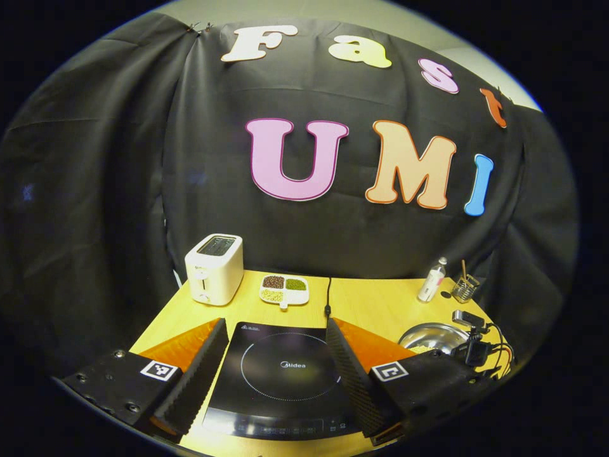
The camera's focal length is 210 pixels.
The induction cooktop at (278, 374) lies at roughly 26.9 cm from the camera.
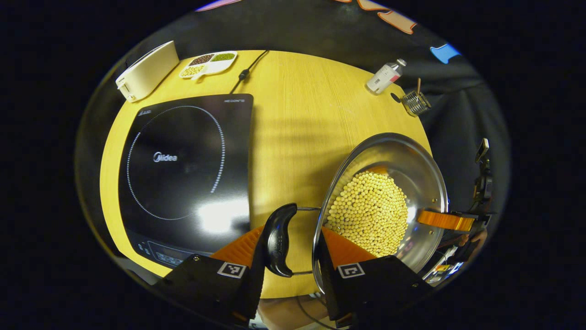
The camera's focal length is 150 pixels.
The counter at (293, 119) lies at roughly 27.2 cm from the camera.
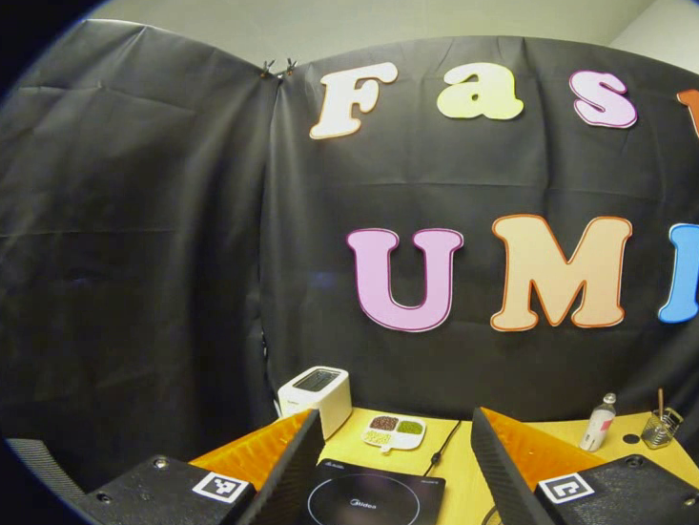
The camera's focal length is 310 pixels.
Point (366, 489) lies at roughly 41.0 cm from the camera.
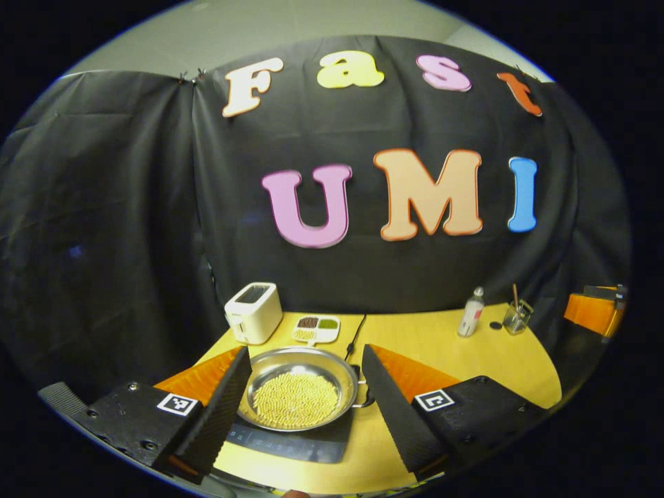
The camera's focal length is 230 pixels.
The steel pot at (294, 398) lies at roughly 36.6 cm from the camera.
